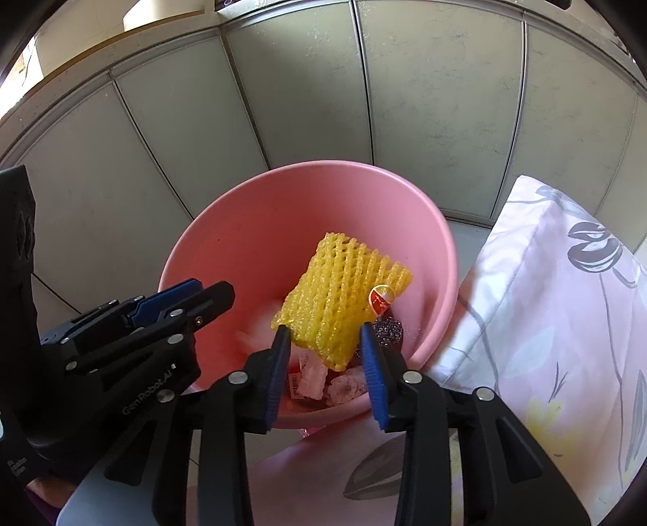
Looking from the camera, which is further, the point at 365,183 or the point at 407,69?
the point at 407,69

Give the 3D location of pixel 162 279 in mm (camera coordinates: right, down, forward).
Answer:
(-129, 10, 168)

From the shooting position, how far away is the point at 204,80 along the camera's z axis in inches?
17.87

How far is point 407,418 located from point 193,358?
3.06 inches

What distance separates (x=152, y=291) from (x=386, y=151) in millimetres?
716

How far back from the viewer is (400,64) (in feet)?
1.36

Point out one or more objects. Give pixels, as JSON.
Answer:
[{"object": "flowery cloth", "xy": [558, 308]}, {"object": "yellow foam net", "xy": [340, 295]}]

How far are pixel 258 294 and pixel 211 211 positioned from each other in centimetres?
11.9

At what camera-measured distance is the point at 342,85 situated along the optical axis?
511 millimetres

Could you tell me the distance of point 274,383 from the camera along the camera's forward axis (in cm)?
7.9

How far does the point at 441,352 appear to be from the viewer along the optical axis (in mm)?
112

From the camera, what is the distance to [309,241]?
0.956 feet

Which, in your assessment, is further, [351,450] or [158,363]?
[351,450]

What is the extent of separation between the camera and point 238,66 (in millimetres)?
514

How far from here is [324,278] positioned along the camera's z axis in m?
0.14

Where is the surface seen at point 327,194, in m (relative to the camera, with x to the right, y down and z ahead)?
(0.003, -0.073, 0.243)

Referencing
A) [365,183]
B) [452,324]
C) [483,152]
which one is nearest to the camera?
[452,324]

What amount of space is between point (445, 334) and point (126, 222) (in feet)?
1.85
